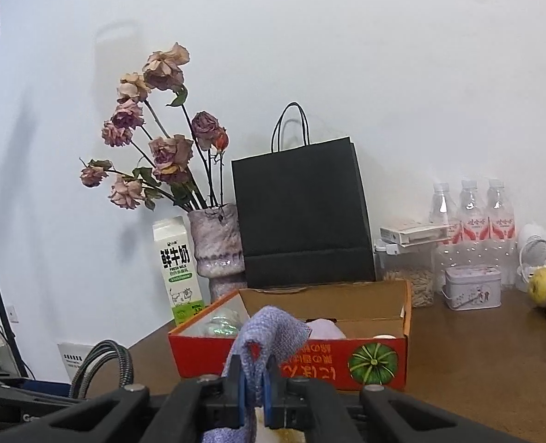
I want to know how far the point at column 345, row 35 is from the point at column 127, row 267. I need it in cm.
It comes to 86.3 cm.
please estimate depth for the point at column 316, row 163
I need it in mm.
Looks like 629 mm.
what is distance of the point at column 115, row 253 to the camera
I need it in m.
Looks like 0.966 m.
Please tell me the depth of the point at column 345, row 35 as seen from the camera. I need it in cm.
The depth is 68.1 cm.
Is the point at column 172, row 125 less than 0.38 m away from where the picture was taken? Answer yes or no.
No
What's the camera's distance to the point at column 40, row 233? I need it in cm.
That's 109.4 cm.
